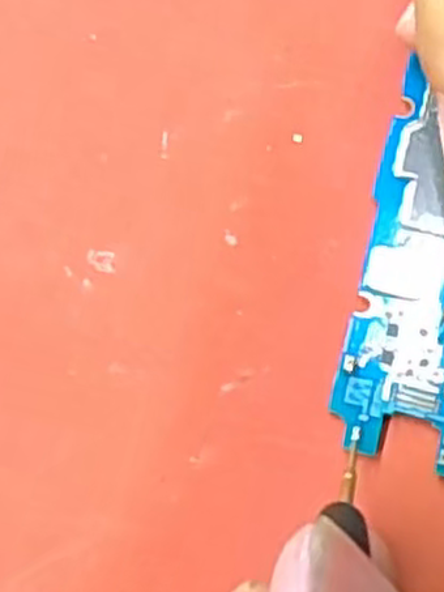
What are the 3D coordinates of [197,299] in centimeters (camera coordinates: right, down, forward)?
(-0.4, 0.0, 16.2)

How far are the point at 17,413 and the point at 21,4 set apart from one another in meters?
0.084

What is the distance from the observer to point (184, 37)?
0.180 metres

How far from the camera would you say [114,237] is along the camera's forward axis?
16.7cm

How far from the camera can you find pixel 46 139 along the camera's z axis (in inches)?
6.94

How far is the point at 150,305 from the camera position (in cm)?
16.3

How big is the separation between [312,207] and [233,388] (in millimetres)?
35

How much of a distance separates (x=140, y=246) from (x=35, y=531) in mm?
49

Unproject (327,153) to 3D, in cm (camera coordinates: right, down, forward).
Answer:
(2.0, -2.6, 16.8)

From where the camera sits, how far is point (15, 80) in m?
0.181

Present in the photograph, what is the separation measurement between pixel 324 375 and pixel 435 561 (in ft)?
0.107

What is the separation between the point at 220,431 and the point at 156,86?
67 mm

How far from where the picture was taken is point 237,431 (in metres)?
0.154

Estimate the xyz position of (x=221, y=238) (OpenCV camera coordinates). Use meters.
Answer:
(0.000, -0.010, 0.165)

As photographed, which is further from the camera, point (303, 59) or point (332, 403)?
point (303, 59)

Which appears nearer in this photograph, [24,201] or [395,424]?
[395,424]

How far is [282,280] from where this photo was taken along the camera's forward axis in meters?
0.161

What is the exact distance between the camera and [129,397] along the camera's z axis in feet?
0.517

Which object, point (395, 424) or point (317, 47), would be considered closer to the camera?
point (395, 424)

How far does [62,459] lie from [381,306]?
0.058 metres

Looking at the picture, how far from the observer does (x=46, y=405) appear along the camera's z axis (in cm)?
15.9
